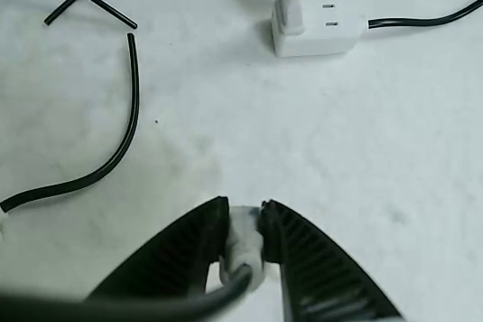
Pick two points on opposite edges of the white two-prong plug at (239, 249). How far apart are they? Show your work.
True span ≈ 1.1 cm
Endpoints: (226, 249), (263, 249)
Span in pixels = 263 - 226 = 37 px
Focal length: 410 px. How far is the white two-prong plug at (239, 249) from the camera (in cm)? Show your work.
Distance from the camera = focal length · true span / span in pixels = 410 · 1.1 / 37 = 12.2 cm
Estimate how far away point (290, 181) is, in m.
0.22
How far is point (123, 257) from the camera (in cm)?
20.2
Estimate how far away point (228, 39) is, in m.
0.25
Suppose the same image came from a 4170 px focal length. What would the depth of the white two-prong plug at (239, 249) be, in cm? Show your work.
Distance from the camera = focal length · true span / span in pixels = 4170 · 1.1 / 37 = 124.0 cm
